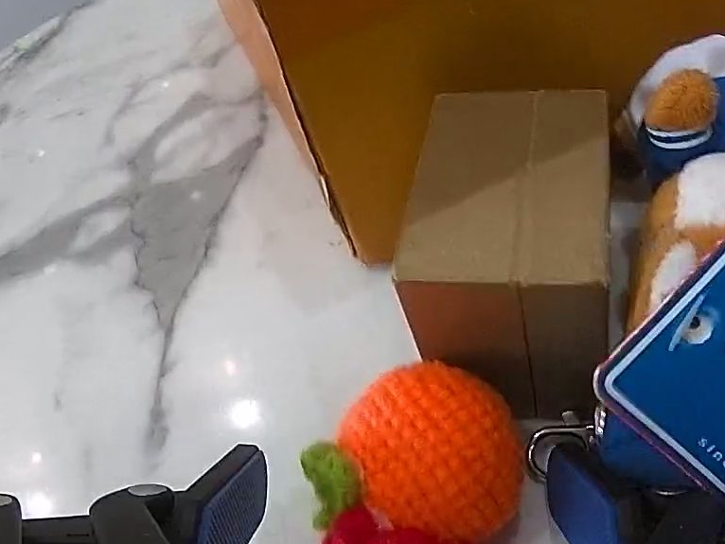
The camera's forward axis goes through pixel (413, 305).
Along the camera axes (x right, y down, z forward), how far is the orange ball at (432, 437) from the camera in each direction? Give signed values in inches.
(0.2, 1.1, 5.4)

